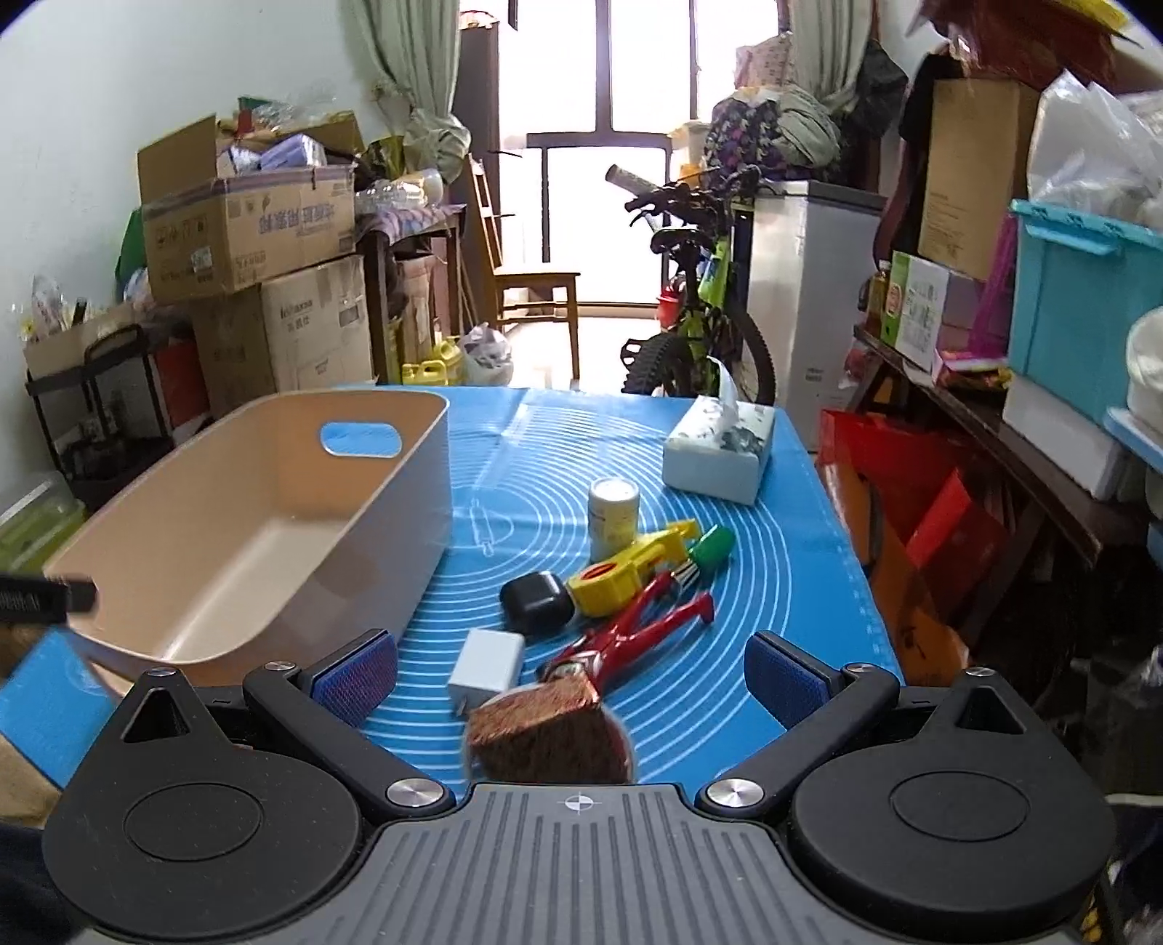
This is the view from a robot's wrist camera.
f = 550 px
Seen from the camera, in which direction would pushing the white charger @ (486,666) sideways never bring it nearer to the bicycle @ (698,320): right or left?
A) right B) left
B)
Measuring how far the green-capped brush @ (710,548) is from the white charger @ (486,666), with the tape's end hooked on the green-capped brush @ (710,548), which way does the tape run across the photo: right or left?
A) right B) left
B)
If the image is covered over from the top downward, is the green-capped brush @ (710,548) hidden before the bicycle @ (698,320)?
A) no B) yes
A)
